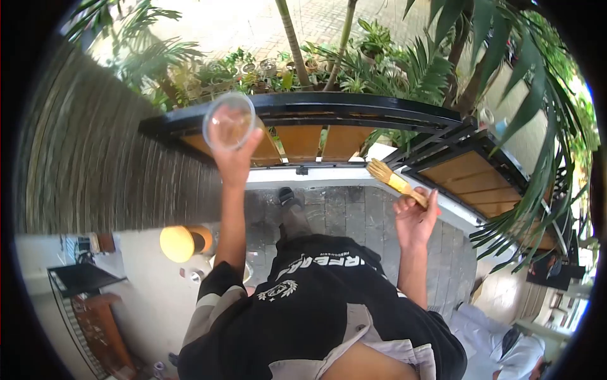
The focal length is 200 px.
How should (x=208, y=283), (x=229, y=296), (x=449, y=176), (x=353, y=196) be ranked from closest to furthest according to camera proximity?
(x=229, y=296)
(x=208, y=283)
(x=449, y=176)
(x=353, y=196)

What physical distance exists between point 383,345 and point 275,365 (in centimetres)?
10.6

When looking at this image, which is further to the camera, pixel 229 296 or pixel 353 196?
pixel 353 196

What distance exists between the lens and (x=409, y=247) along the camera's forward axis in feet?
1.089

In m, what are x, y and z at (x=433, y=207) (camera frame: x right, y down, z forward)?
(0.226, 0.024, 0.297)

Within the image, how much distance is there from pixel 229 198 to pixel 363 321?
0.275 metres

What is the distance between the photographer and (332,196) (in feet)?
4.738

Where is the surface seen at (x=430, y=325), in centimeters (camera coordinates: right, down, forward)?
(16.1, 17.3, 17.4)

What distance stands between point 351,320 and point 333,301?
1.41 inches

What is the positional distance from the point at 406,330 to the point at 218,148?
0.368 metres

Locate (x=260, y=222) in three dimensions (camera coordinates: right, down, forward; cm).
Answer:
(-36.5, 21.4, 143.0)

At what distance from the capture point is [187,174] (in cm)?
74.7

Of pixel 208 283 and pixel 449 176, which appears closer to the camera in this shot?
pixel 208 283

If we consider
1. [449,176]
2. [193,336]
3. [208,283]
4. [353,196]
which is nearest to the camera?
[193,336]

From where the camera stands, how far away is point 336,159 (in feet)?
3.290

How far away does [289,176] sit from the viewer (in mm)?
1142

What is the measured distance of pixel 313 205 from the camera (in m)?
1.436

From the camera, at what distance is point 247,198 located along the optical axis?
4.964 ft

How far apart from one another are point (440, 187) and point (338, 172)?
649 mm

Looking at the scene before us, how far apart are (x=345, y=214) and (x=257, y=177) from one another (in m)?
0.684

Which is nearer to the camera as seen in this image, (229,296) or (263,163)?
(229,296)

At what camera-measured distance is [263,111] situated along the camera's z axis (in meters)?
0.458

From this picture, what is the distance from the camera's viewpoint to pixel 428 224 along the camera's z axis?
30.4 centimetres
